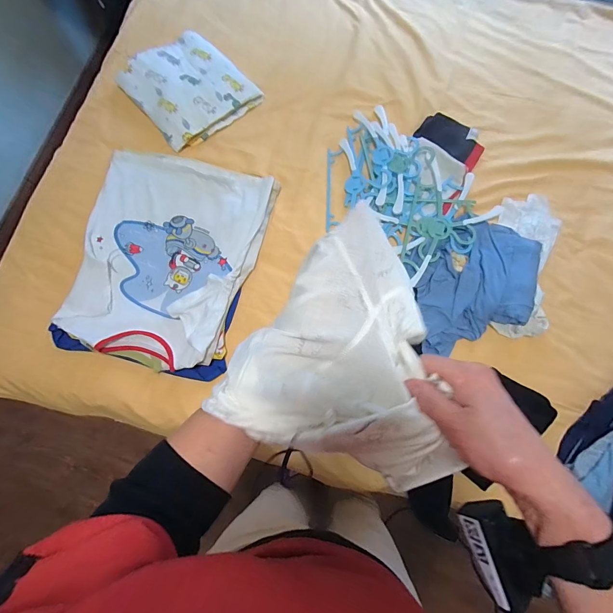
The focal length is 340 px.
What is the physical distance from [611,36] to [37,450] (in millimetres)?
2236

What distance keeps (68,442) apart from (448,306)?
1310 millimetres

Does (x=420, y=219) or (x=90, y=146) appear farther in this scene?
(x=90, y=146)

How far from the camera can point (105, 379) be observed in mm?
758

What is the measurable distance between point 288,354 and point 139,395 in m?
0.59

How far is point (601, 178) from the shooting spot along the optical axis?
0.87 m

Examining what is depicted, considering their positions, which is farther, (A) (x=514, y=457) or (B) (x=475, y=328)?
(B) (x=475, y=328)

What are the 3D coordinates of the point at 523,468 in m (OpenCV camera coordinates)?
(0.146, 0.109, 0.229)

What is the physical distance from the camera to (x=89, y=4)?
1.23 metres

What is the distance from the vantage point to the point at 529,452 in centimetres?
23.3

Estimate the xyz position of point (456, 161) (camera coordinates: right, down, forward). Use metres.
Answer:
(0.373, -0.360, 0.845)

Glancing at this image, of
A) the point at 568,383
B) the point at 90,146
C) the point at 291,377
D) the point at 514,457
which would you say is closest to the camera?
the point at 514,457

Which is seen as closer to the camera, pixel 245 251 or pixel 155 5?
pixel 245 251

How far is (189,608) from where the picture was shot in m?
0.19

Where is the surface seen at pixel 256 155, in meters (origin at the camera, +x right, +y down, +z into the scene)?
(-0.137, -0.411, 0.925)

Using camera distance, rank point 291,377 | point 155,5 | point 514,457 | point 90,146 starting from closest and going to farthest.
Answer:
point 514,457 → point 291,377 → point 90,146 → point 155,5

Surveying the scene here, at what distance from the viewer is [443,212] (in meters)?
0.84

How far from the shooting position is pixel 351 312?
0.31 m

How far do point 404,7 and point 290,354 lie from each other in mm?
1254

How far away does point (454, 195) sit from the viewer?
2.814 feet

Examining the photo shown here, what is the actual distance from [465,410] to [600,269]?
815mm

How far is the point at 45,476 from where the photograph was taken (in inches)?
46.49

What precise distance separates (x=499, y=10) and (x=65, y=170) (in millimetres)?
1349
